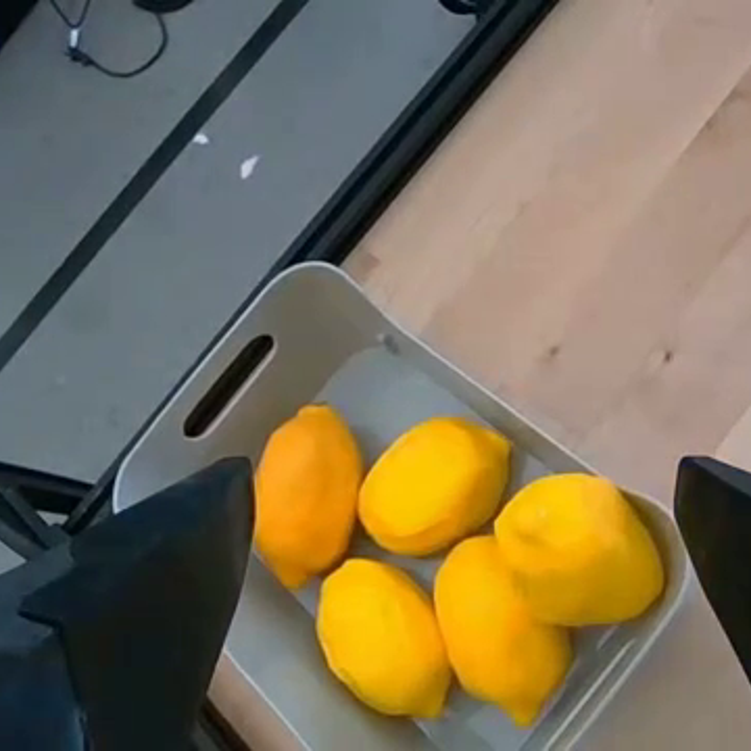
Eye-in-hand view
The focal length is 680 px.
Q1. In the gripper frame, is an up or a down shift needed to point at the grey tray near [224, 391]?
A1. Down

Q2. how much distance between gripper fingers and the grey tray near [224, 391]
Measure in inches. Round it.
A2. About 8 inches

